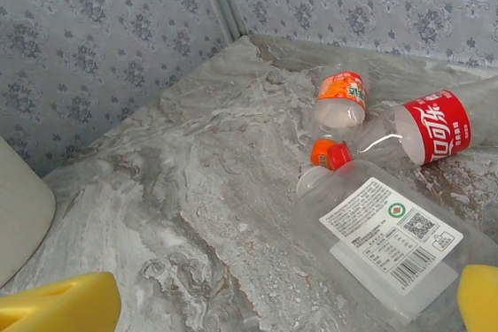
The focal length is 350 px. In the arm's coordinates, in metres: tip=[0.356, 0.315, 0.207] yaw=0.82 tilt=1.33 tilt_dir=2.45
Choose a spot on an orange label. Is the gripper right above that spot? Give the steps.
Orange label: pixel (341, 96)
Spot straight below the gripper: below the image
Error right in the image ≈ 0.033 m
Error up in the image ≈ 0.287 m
Image right, in the arm's axes = (cos(yaw), sin(yaw)) = (cos(0.82), sin(0.82)) = (0.682, 0.731)
Image up, in the arm's axes = (-sin(yaw), cos(yaw)) = (-0.731, 0.682)
Move = error right × image right + error up × image up = 0.033 × (0.682, 0.731) + 0.287 × (-0.731, 0.682) = (-0.187, 0.220) m
New position = tip + move = (0.356, 0.315) + (-0.187, 0.220) = (0.169, 0.535) m
Distance to move = √((-0.187)² + 0.220²) = 0.289 m
Lined up (within 0.02 m)? 0.289 ≥ 0.02, so no
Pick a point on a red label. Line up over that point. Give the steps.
Red label: pixel (434, 127)
Spot straight below the gripper: below the image
Error right in the image ≈ 0.106 m
Error up in the image ≈ 0.203 m
Image right, in the arm's axes = (cos(yaw), sin(yaw)) = (cos(0.82), sin(0.82)) = (0.682, 0.731)
Image up, in the arm's axes = (-sin(yaw), cos(yaw)) = (-0.731, 0.682)
Move = error right × image right + error up × image up = 0.106 × (0.682, 0.731) + 0.203 × (-0.731, 0.682) = (-0.076, 0.216) m
New position = tip + move = (0.356, 0.315) + (-0.076, 0.216) = (0.280, 0.531) m
Distance to move = √((-0.076)² + 0.216²) = 0.229 m
Lined up already (within 0.02 m)? 0.229 ≥ 0.02, so no
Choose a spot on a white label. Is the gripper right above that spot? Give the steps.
White label: pixel (390, 238)
Spot straight below the gripper: below the image
Error right in the image ≈ 0.042 m
Error up in the image ≈ 0.100 m
Image right, in the arm's axes = (cos(yaw), sin(yaw)) = (cos(0.82), sin(0.82)) = (0.682, 0.731)
Image up, in the arm's axes = (-sin(yaw), cos(yaw)) = (-0.731, 0.682)
Move = error right × image right + error up × image up = 0.042 × (0.682, 0.731) + 0.100 × (-0.731, 0.682) = (-0.044, 0.099) m
New position = tip + move = (0.356, 0.315) + (-0.044, 0.099) = (0.312, 0.414) m
Distance to move = √((-0.044)² + 0.099²) = 0.108 m
Lined up (within 0.02 m)? 0.108 ≥ 0.02, so no
